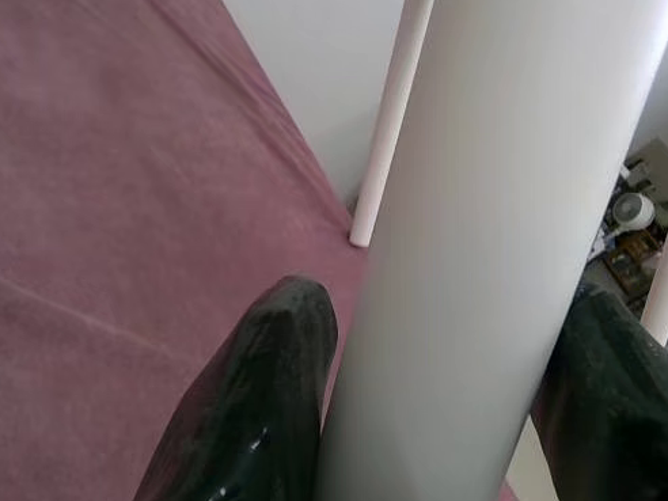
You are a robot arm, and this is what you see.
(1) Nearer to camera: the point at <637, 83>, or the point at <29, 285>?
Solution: Between the point at <29, 285> and the point at <637, 83>, the nearer to the camera turns out to be the point at <637, 83>.
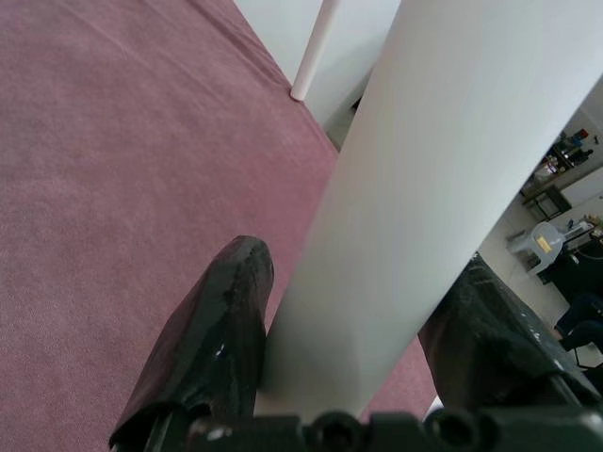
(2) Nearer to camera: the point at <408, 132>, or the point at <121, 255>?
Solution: Between the point at <121, 255> and the point at <408, 132>, the nearer to the camera turns out to be the point at <408, 132>.
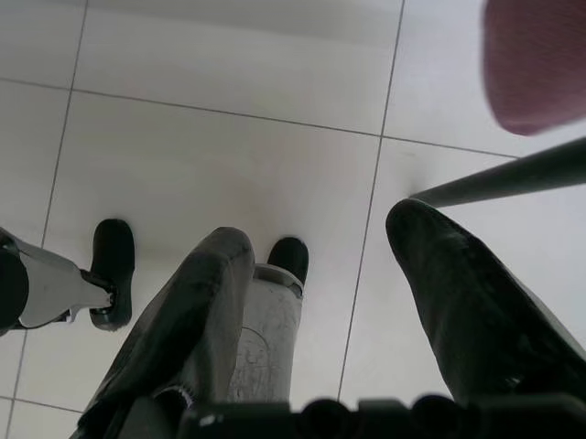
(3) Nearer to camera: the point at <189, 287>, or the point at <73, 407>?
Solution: Between the point at <73, 407> and the point at <189, 287>, the nearer to the camera turns out to be the point at <189, 287>.
